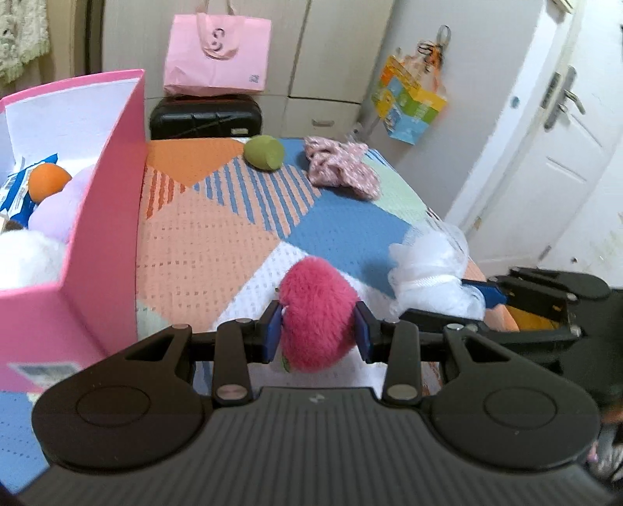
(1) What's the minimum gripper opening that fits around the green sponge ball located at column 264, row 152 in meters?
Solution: Approximately 0.049 m
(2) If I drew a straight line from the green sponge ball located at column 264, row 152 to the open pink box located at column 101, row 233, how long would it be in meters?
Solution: Approximately 0.227 m
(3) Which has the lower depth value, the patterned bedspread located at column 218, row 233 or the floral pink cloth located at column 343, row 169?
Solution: The patterned bedspread
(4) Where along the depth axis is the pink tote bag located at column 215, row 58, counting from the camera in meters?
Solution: Approximately 0.708 m
